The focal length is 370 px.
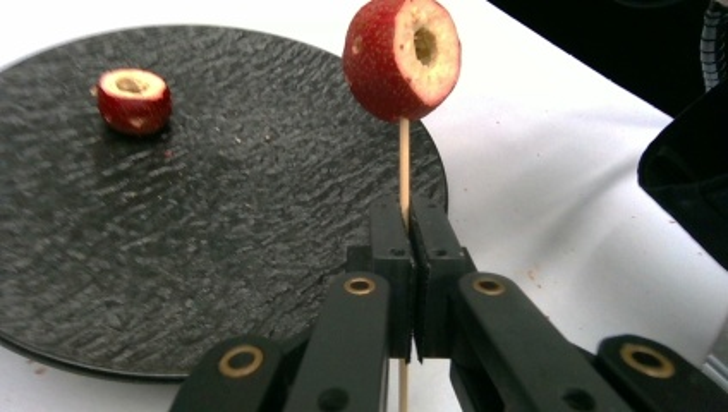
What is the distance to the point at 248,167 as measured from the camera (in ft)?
0.59

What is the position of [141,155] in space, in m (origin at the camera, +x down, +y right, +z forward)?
(-0.023, -0.101, 0.169)

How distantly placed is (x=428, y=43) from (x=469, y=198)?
0.14m

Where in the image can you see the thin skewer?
(404, 162)

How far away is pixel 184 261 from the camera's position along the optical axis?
0.14m

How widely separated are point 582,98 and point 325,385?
0.38 m

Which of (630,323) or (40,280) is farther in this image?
(630,323)

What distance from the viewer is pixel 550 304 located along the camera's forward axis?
0.18 metres

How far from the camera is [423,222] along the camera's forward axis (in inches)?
3.55

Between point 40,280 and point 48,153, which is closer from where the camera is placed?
point 40,280

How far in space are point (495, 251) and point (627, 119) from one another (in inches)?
9.52

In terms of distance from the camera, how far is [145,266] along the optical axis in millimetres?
134

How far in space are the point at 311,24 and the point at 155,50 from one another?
14.3 cm

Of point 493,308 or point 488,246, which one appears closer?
point 493,308

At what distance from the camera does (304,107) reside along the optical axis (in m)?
0.22

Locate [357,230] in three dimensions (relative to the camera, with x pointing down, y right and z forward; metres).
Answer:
(0.011, -0.003, 0.167)

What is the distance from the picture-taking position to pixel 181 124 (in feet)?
0.61

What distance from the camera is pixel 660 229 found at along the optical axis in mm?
241
